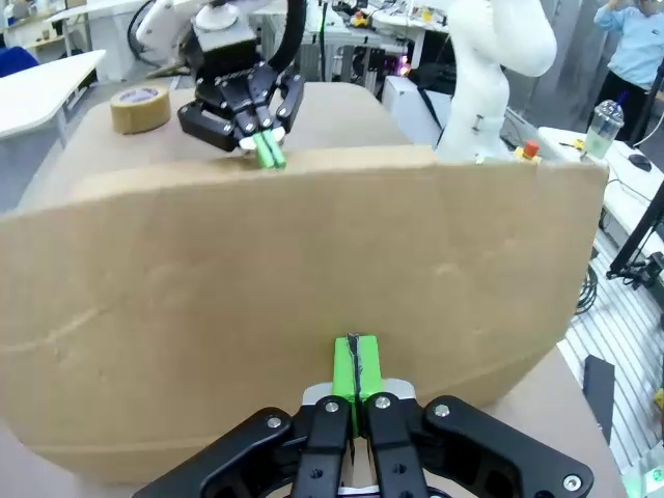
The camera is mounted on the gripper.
(1) Guess how far point <654, 295> is from the lens.
(A) 25.0 inches
(B) 37.6 inches
Solution: A
(2) How far away from the viewer does point <564, 143> sit?
(A) 34.9 inches
(B) 75.2 inches
Solution: A
(3) Calculate the distance from point <517, 135> to point <519, 425>.
(A) 73.7 inches
(B) 46.7 inches
(C) 116.4 inches
Solution: C
(4) Along the viewing direction, how far away is point <519, 425>?
(A) 2.7 inches
(B) 5.6 inches
(C) 11.4 inches
Solution: C
(5) depth from camera for point <223, 82>
(A) 12.3 inches
(B) 6.7 inches
Solution: A
